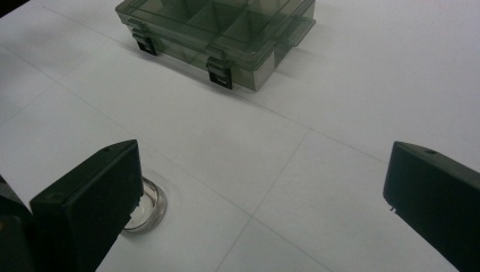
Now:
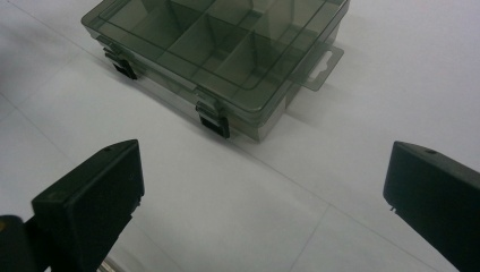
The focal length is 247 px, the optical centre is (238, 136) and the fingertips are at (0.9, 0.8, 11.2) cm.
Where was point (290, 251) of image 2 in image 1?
[280, 160]
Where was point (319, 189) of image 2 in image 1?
[302, 119]
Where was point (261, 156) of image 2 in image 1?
[257, 101]
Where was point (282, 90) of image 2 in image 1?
[270, 43]
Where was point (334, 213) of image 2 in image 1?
[312, 134]
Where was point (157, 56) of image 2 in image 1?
[178, 27]
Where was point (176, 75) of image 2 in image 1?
[191, 38]
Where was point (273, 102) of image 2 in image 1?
[264, 50]
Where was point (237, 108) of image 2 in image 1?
[237, 54]
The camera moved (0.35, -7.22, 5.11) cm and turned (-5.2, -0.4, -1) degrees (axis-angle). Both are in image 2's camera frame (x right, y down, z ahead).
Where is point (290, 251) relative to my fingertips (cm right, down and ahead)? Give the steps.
Same point in image 1: (280, 160)
Lens distortion: small
With the camera's turn undone = (280, 160) rotated by (5.2, 0.4, 1) degrees = (281, 138)
Parallax in y = 138 − 251 = -113 px
Pixels from centre = 138 − 136 = 2 px
Depth = (focal length × move down − pixels from centre × move ahead) / parallax = (247 × (-7.22) − 2 × 5.11) / (-113) = (-1783.34 − 10.22) / (-113) = -1793.56 / (-113) = 15.9 cm
Right of the camera = (x − centre x) × depth / focal length = (290 − 238) × 15.9 / 247 = 3.3 cm
Down from the camera = (y − centre y) × depth / focal length = (251 − 136) × 15.9 / 247 = 7.4 cm
From the fingertips = (right, down, depth) − fingertips = (3.3, 7.4, 15.9) − (0.9, 0.8, 11.2) = (2.4, 6.6, 4.7) cm
Between the fingers? no
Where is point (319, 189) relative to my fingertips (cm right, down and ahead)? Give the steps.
Same point in image 1: (302, 119)
Lens distortion: small
With the camera's turn undone = (302, 119) rotated by (5.2, 0.4, 1) degrees = (305, 97)
Parallax in y = 97 − 189 = -92 px
Pixels from centre = 97 − 136 = -39 px
Depth = (focal length × move down − pixels from centre × move ahead) / parallax = (247 × (-7.22) − (-39) × 5.11) / (-92) = (-1783.34 − (-199.29)) / (-92) = -1584.05 / (-92) = 17.2 cm
Right of the camera = (x − centre x) × depth / focal length = (319 − 238) × 17.2 / 247 = 5.6 cm
Down from the camera = (y − centre y) × depth / focal length = (189 − 136) × 17.2 / 247 = 3.7 cm
From the fingertips = (right, down, depth) − fingertips = (5.6, 3.7, 17.2) − (0.9, 0.8, 11.2) = (4.7, 2.9, 6.0) cm
Between the fingers? no
